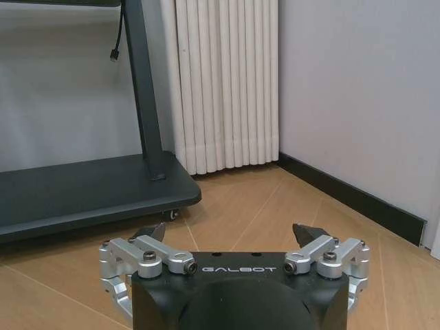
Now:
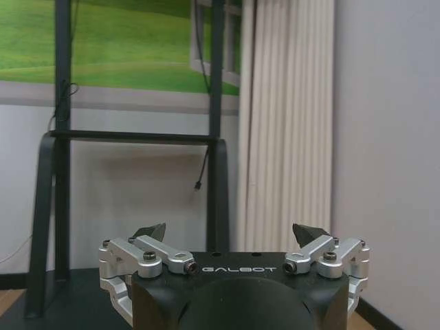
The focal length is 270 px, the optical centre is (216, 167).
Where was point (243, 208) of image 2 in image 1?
[176, 80]
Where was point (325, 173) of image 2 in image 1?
[271, 30]
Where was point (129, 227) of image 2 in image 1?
[45, 121]
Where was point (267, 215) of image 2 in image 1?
[205, 86]
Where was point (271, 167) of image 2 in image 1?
[204, 24]
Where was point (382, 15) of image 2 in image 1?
out of view
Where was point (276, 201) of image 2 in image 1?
[215, 69]
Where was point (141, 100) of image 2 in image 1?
out of view
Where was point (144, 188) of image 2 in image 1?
[52, 69]
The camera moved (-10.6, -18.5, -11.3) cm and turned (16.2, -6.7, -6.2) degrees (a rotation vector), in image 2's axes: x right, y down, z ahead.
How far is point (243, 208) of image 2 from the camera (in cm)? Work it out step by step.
In image 1: (176, 80)
Lens distortion: small
With the camera's turn undone = (176, 80) rotated by (-16.2, 6.7, 6.2) degrees = (214, 158)
Shift in y = 158 - 208 = -50 px
Pixels from centre = 158 - 167 = -9 px
Depth = (focal length * move down - pixels from centre * move ahead) / shift = (270 * (-18.5) - (-9) * (-11.3)) / (-50) = (-4995 - 101.7) / (-50) = -5096.7 / (-50) = 101.9 cm
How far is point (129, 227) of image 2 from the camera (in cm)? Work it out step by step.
In image 1: (45, 121)
Lens distortion: small
With the camera's turn undone = (45, 121) rotated by (-16.2, 6.7, 6.2) degrees = (90, 183)
Shift in y = 183 - 227 = -44 px
Pixels from centre = 183 - 167 = 16 px
Depth = (focal length * move down - pixels from centre * move ahead) / shift = (270 * (-18.5) - 16 * (-11.3)) / (-44) = (-4995 - (-180.8)) / (-44) = -4814.2 / (-44) = 109.4 cm
